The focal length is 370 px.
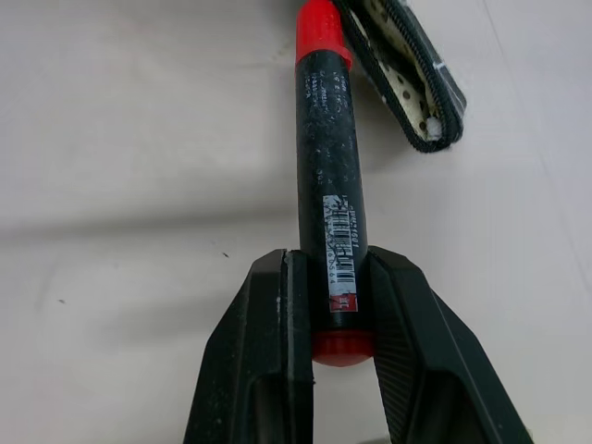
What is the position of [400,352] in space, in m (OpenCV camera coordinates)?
(0.019, 0.023, 0.064)

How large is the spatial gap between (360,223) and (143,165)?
10.2 cm

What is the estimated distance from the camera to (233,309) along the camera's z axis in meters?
0.068

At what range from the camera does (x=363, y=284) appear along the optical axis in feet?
0.266

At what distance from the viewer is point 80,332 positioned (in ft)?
0.416

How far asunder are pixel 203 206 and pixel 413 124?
0.097 m

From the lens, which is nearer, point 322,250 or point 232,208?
point 322,250

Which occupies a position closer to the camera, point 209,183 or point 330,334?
point 330,334

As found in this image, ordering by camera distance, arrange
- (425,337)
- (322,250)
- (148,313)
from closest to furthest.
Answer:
1. (425,337)
2. (322,250)
3. (148,313)

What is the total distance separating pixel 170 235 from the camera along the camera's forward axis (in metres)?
0.147

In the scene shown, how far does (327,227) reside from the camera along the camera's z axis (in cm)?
8.6

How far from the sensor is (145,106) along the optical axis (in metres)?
0.157

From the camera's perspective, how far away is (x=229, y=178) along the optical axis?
0.162m

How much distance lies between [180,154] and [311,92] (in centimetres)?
7.4

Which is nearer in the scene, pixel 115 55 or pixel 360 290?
pixel 360 290

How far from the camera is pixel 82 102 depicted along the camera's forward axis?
0.148 meters

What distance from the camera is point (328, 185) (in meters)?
0.092

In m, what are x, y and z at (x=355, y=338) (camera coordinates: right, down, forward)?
(0.013, 0.025, 0.077)

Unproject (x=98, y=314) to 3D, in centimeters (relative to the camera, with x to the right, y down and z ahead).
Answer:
(-6.9, 3.3, 13.0)

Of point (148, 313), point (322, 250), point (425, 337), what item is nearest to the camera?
point (425, 337)

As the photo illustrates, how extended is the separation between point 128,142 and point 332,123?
93 millimetres

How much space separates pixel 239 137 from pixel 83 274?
3.38 inches

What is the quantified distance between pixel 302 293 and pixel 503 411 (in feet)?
0.123
